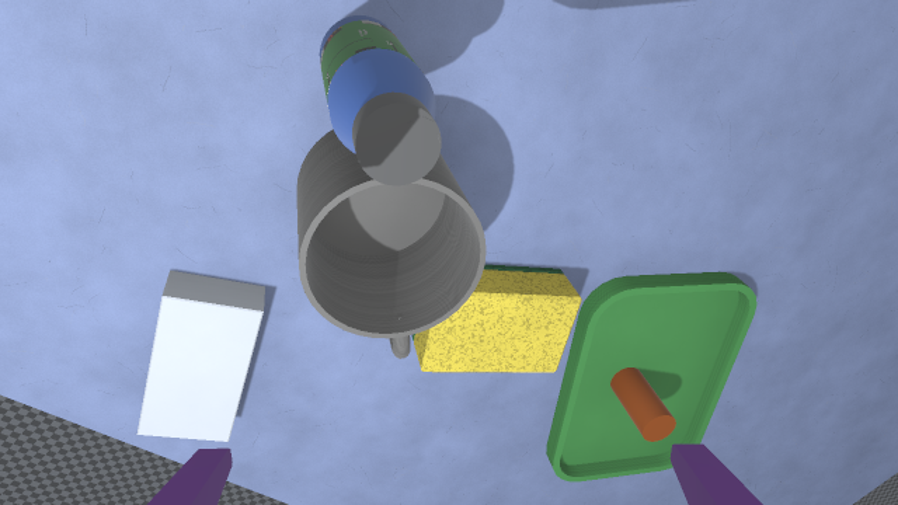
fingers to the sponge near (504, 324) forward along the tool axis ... 240 mm.
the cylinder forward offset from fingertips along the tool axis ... 276 mm.
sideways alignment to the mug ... Left by 39 mm.
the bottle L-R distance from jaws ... Left by 24 mm.
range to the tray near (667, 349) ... 480 mm.
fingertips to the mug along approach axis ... 248 mm.
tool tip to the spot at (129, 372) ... 330 mm.
